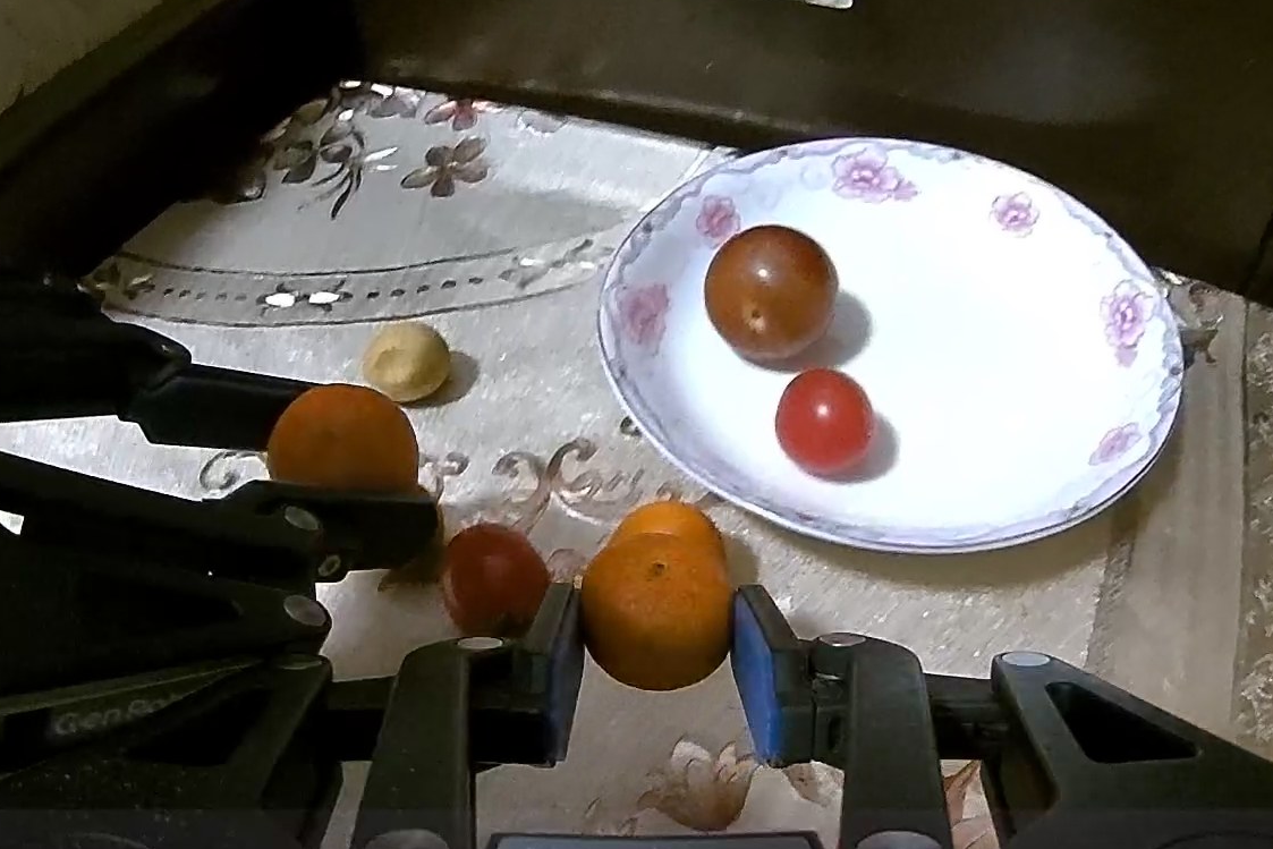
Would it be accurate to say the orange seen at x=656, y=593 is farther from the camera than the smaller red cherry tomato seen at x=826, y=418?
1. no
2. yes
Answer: 1
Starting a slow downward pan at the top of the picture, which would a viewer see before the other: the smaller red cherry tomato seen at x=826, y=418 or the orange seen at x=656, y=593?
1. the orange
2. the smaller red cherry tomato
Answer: 2
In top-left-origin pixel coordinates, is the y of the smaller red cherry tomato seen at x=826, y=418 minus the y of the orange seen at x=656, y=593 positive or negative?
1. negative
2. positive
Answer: 1
